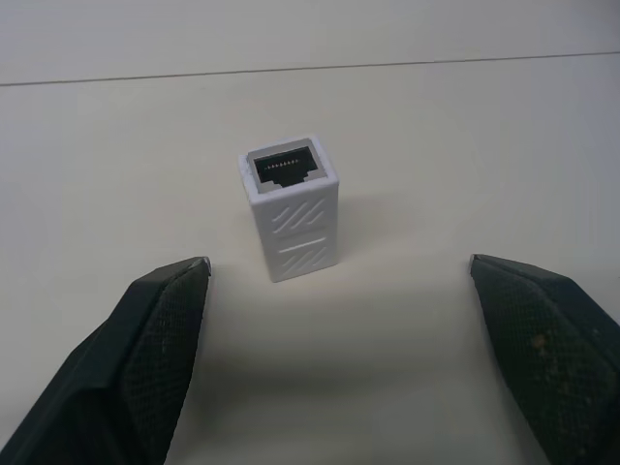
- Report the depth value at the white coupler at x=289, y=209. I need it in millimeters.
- Depth: 88mm.
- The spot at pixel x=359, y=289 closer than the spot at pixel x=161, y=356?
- No
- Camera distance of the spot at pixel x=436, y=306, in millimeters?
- The spot at pixel x=436, y=306 sits about 102mm away.
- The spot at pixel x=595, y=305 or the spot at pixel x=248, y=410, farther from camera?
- The spot at pixel x=248, y=410 is the more distant one.
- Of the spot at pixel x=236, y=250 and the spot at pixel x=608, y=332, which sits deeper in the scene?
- The spot at pixel x=236, y=250 is further.
